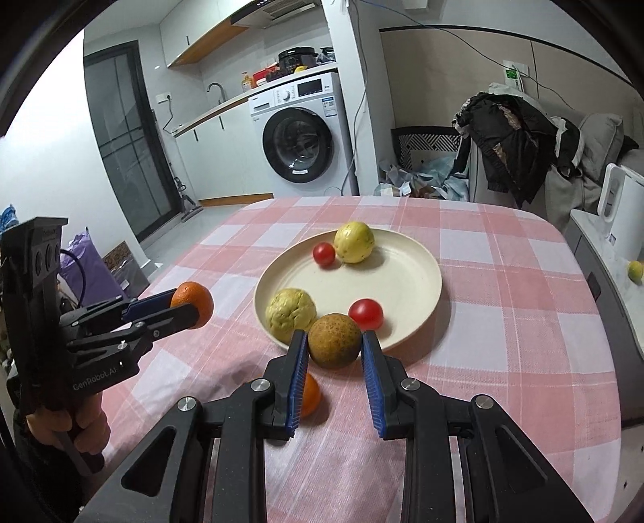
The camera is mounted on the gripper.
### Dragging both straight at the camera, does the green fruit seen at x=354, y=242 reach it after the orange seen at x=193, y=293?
yes

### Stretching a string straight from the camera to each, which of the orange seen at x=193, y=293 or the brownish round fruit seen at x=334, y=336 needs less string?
the brownish round fruit

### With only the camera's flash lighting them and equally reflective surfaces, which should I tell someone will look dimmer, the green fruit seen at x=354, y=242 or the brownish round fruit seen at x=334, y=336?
the green fruit

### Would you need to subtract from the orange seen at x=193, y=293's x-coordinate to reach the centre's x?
no

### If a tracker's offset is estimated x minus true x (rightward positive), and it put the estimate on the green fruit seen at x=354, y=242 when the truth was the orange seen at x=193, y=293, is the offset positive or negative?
positive

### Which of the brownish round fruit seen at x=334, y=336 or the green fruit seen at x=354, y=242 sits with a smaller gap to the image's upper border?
the green fruit

